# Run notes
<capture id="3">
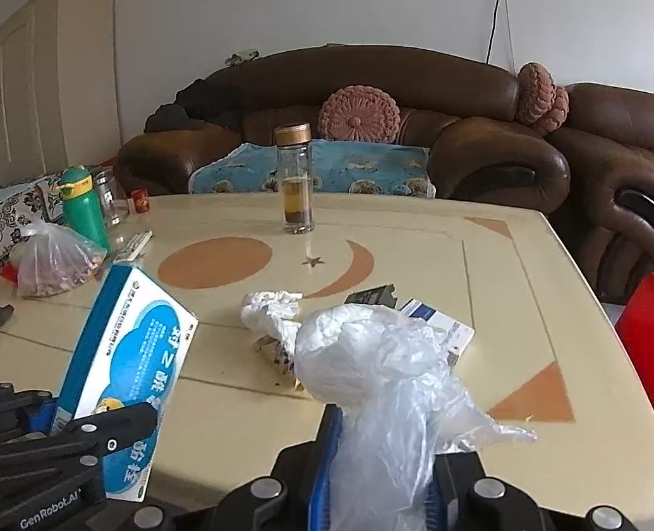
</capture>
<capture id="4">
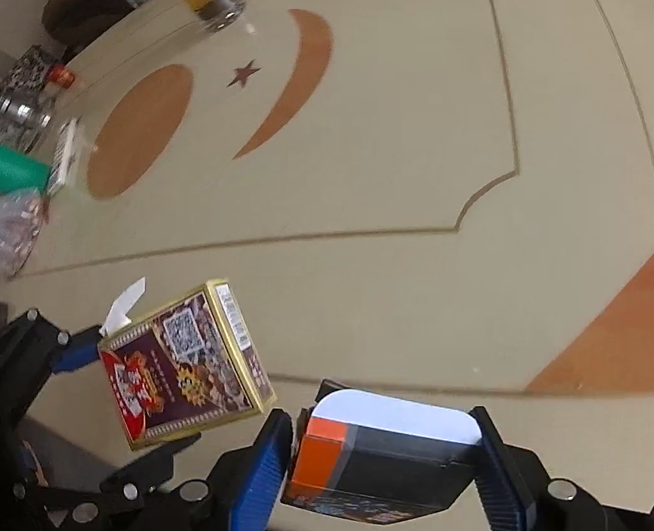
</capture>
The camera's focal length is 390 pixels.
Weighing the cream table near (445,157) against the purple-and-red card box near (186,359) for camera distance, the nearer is the purple-and-red card box.
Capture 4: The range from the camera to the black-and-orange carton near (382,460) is 0.3 ft.
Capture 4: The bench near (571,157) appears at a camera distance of 0.7 ft.
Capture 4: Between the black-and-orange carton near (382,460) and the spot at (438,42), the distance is 1.0 ft.
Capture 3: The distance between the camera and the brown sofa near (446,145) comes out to 4.3 ft.
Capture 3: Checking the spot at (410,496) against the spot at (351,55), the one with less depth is the spot at (410,496).
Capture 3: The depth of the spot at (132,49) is 7.2 ft.
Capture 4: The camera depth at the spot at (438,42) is 0.9 ft.
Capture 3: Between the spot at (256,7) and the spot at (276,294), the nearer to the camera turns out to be the spot at (276,294).
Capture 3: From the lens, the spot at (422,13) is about 5.6 ft away.
